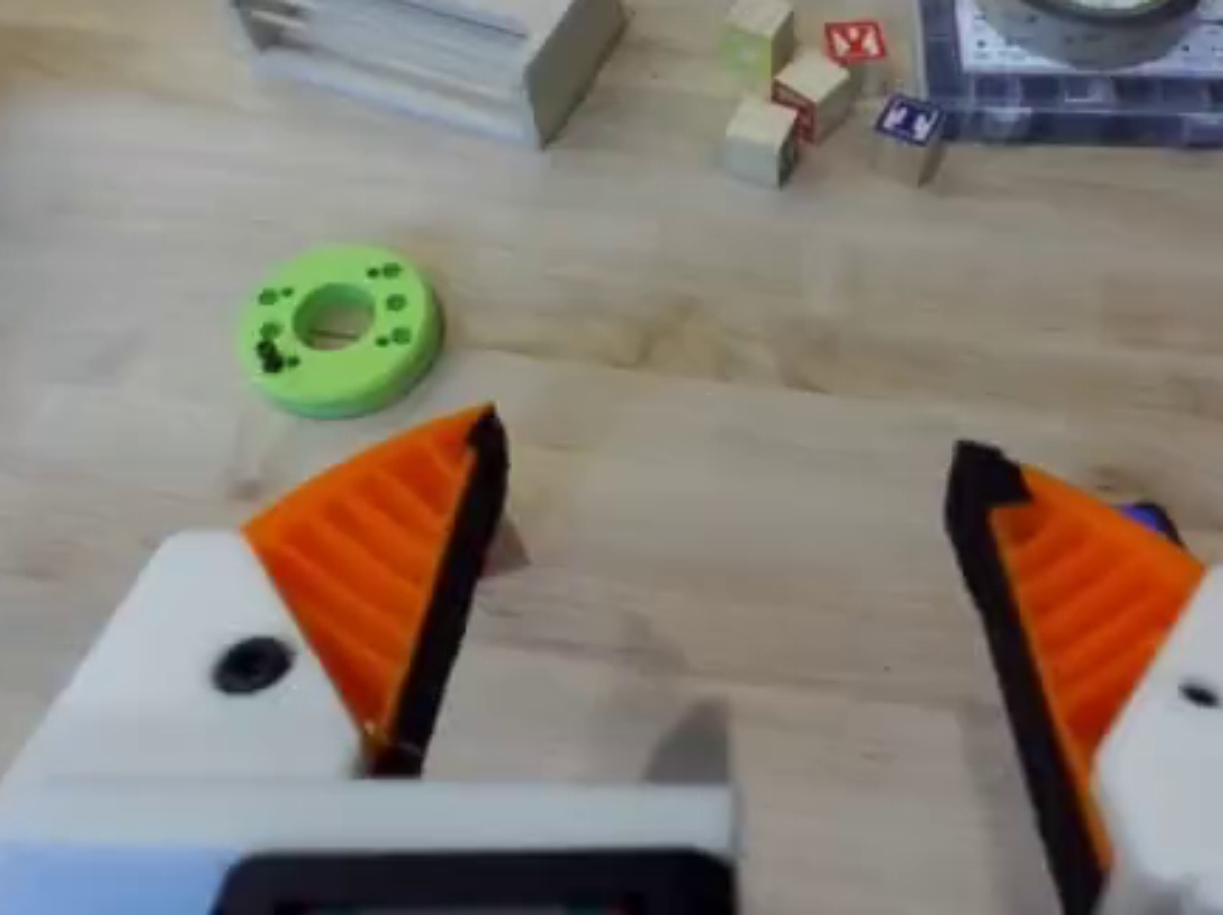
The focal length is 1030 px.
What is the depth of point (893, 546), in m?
0.44
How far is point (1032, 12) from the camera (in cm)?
52.1
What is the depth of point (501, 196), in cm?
53.5
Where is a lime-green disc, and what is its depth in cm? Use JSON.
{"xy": [343, 312], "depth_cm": 49.5}
